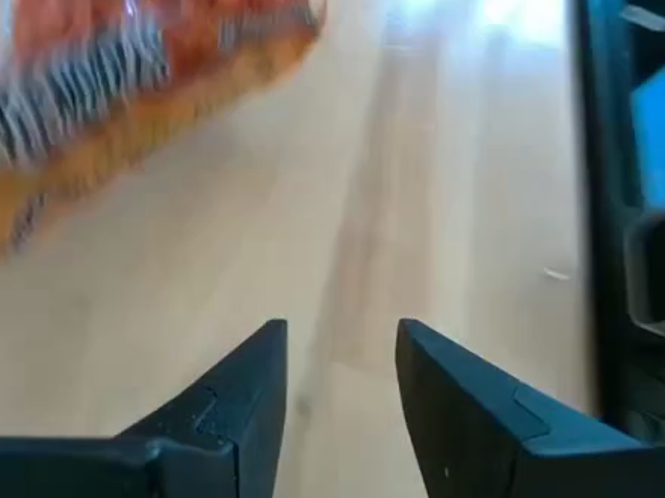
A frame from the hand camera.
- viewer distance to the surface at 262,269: 0.148m
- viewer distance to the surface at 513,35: 0.243m
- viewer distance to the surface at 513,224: 0.190m
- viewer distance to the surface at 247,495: 0.064m
